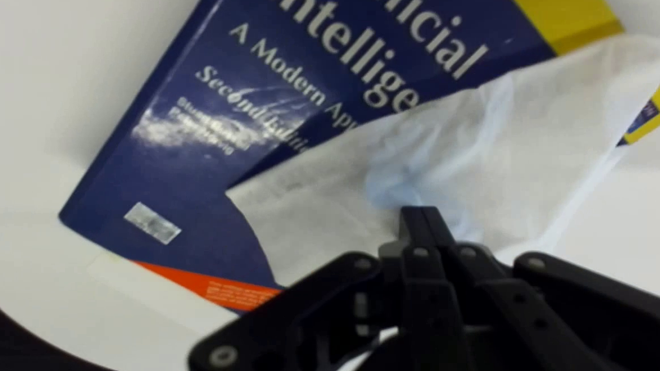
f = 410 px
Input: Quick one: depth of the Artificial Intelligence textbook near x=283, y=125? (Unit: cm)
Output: 18.3 centimetres.
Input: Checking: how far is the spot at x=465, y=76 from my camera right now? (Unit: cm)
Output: 17.1 centimetres.
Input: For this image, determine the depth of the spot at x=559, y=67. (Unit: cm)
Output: 16.9 centimetres.
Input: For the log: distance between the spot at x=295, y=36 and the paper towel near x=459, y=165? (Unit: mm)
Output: 86 millimetres.
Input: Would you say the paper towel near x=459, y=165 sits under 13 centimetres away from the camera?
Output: No.
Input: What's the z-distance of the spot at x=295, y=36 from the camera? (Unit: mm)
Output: 164 millimetres.
